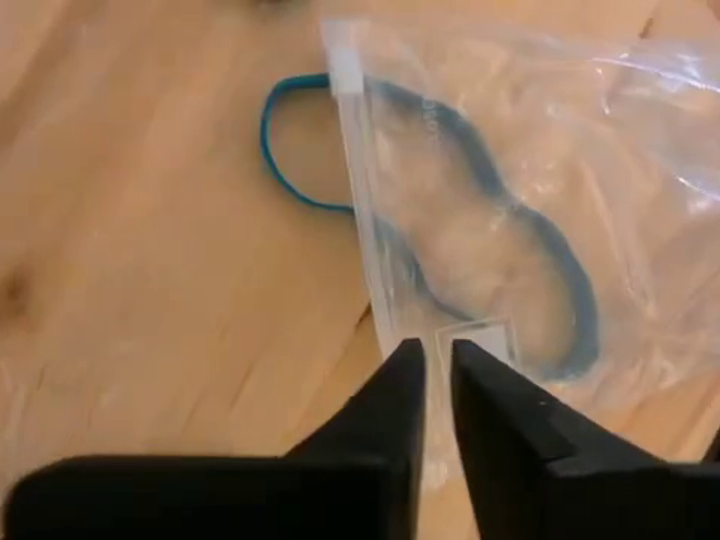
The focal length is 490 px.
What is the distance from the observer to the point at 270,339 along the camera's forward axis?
0.177 meters

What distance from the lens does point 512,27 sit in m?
0.183

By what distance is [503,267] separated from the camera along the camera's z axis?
19.5cm

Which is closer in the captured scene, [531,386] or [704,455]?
[531,386]

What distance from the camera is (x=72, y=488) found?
0.120 ft

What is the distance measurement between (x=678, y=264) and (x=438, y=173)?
0.408 ft

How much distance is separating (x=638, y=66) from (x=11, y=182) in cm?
23.5

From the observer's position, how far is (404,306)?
187 millimetres

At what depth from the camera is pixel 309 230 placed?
176 millimetres

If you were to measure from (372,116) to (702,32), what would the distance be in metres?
0.153

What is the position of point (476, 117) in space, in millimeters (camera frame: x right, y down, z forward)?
(45, -58, 184)

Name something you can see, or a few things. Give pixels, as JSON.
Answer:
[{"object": "clear bag", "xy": [569, 194]}, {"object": "blue band", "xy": [494, 240]}]

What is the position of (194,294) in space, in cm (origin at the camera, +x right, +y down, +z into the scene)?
(-5.7, 0.9, 17.0)

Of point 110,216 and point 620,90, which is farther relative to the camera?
point 620,90

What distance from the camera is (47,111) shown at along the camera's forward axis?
0.154 metres

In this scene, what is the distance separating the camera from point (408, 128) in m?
0.179

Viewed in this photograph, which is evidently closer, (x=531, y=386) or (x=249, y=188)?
(x=531, y=386)

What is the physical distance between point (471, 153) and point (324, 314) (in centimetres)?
8.3
